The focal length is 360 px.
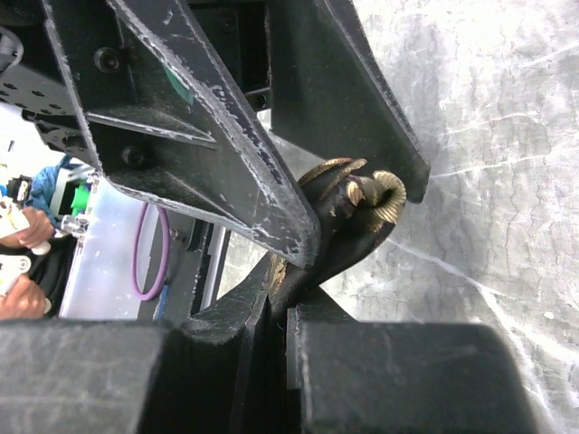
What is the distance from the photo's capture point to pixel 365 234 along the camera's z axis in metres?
0.085

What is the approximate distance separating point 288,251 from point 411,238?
116 millimetres

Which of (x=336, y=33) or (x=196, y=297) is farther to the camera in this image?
(x=196, y=297)

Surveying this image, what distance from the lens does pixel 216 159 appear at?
97 mm

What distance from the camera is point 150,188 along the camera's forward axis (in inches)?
4.48

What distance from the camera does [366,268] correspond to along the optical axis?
0.205m

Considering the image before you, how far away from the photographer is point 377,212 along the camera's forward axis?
0.086m

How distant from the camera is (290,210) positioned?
8.3 centimetres

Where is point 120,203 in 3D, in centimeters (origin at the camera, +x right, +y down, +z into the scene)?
(-28.9, -1.8, 58.3)

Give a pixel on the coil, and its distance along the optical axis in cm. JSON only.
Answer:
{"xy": [362, 199], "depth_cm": 8.5}

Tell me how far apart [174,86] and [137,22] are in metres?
0.020

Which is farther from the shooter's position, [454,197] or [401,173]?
[454,197]

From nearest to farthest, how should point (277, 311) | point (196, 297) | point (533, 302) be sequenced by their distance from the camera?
point (277, 311) → point (533, 302) → point (196, 297)

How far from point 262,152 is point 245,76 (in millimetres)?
76

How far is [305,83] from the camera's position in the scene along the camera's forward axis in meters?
0.128

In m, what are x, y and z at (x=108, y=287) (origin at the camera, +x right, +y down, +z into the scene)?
(-0.284, 0.109, 0.533)

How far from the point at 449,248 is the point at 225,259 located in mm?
202

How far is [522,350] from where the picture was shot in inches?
5.52
